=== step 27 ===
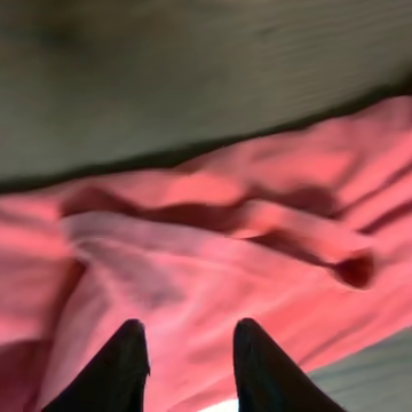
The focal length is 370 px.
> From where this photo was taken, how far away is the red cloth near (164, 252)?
20.7 cm
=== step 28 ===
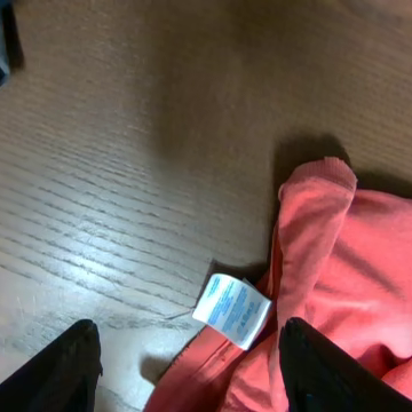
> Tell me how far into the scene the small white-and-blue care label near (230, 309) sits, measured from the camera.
20.1 cm
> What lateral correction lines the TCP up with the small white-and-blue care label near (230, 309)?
right 2.2 cm
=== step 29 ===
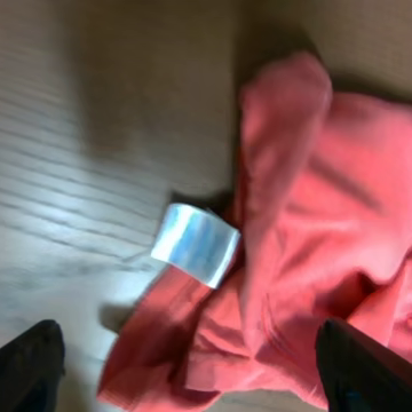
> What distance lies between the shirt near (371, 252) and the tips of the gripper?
11.3 cm
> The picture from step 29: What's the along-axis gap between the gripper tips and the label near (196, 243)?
8.1 cm
